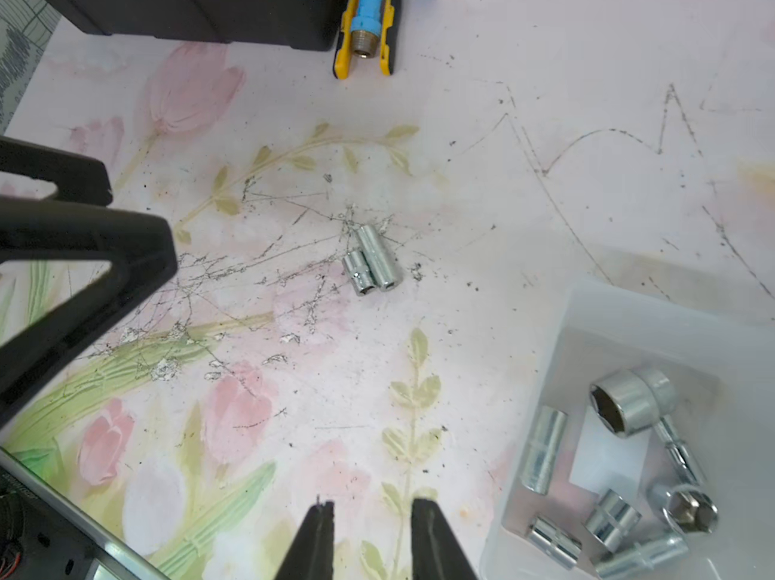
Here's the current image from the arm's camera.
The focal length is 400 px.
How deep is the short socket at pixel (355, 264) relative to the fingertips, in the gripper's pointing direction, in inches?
8.5 in
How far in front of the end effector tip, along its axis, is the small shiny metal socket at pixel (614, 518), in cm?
8.5 cm
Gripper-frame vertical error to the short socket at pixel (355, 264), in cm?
down 2.7 cm
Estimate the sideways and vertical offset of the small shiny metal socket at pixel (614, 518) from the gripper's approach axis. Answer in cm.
right 13.4 cm / down 11.3 cm
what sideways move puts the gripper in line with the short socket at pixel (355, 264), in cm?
left 1.1 cm
